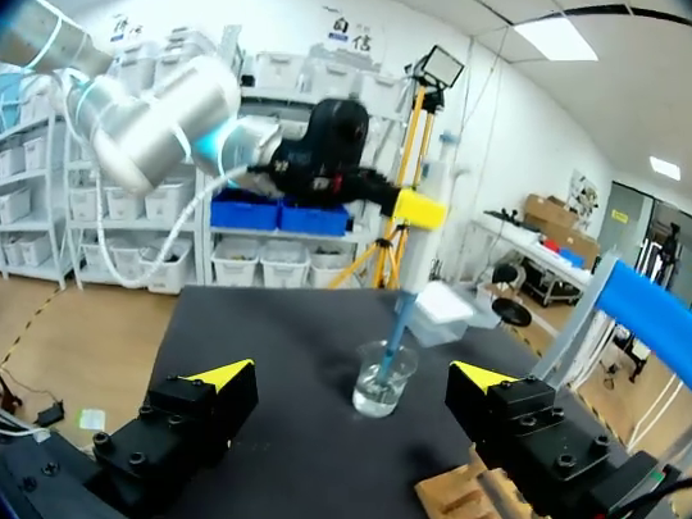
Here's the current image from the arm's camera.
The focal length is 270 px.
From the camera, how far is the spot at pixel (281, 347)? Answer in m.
0.39 m
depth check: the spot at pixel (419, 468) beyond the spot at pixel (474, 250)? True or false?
False
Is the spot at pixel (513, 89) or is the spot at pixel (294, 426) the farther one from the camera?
The spot at pixel (513, 89)
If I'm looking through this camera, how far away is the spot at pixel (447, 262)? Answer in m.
2.78 m
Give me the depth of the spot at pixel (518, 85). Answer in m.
2.15 m
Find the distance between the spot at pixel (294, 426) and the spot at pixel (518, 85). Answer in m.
3.54 m
